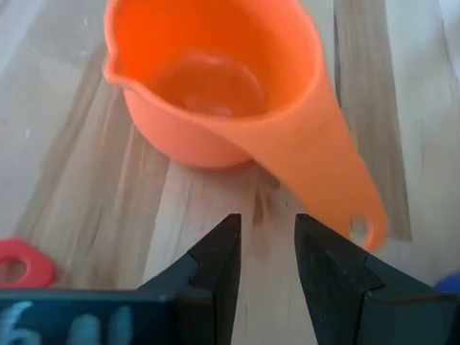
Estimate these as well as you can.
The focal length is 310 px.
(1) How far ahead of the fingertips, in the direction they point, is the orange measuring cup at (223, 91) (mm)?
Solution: 82
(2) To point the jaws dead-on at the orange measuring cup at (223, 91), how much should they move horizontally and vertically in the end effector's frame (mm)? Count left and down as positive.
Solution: [21, -40]
